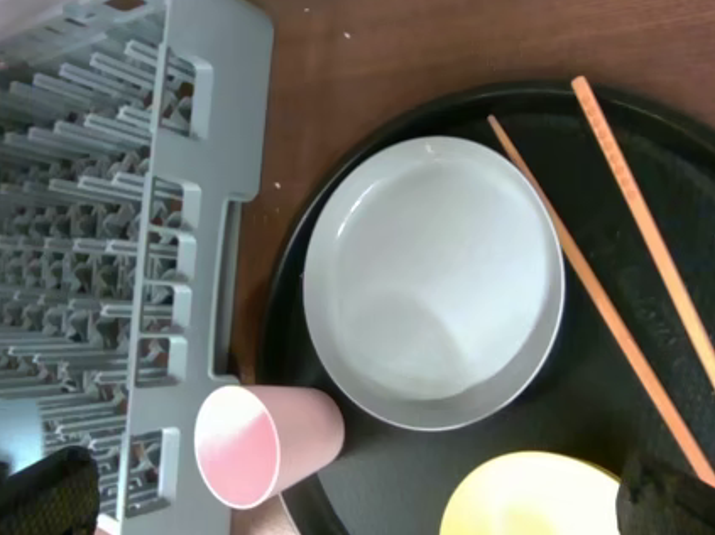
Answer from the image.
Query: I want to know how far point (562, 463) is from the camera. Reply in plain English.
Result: Maybe 28.5cm.
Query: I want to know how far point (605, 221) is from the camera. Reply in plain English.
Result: Maybe 30.7cm.
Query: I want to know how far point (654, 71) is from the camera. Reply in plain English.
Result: Maybe 30.4cm.
